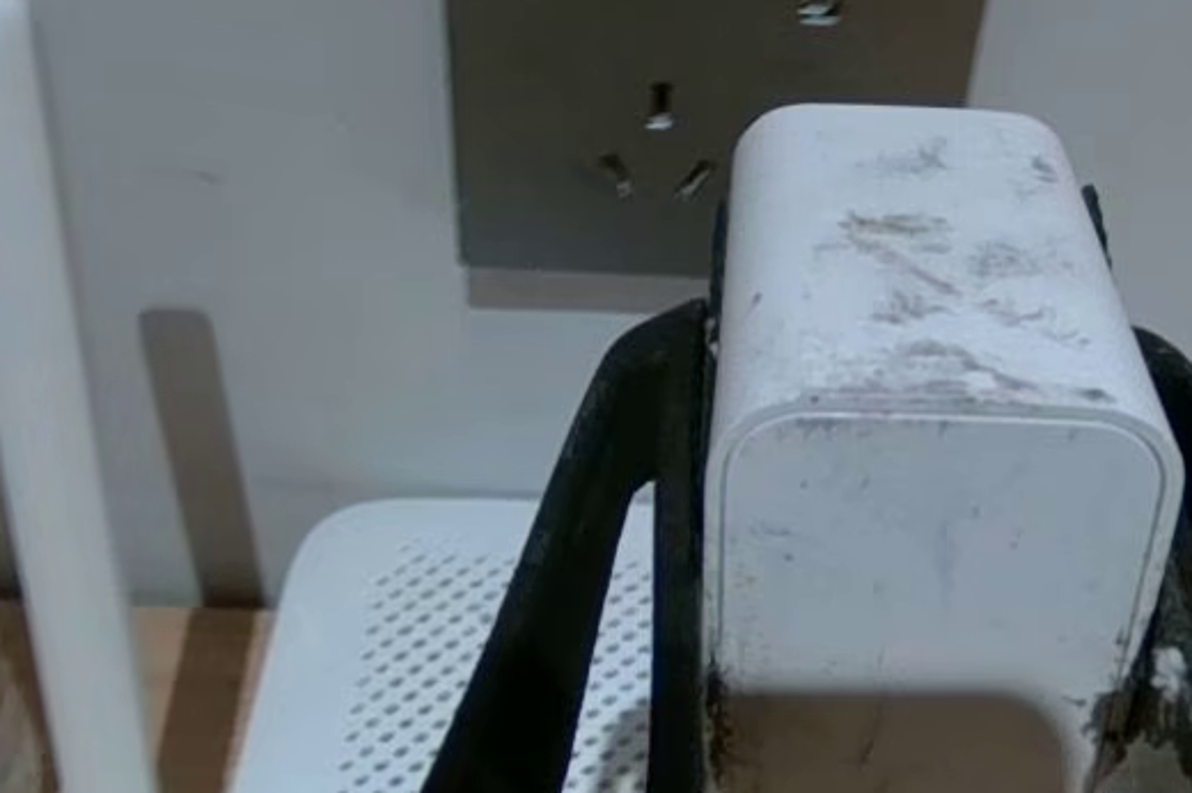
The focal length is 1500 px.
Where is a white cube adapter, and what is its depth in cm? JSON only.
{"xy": [929, 496], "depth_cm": 9.9}
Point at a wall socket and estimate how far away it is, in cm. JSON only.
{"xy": [718, 19], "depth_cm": 23.9}
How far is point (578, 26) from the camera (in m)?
0.240
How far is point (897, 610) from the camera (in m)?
0.104
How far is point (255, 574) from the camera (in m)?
0.337
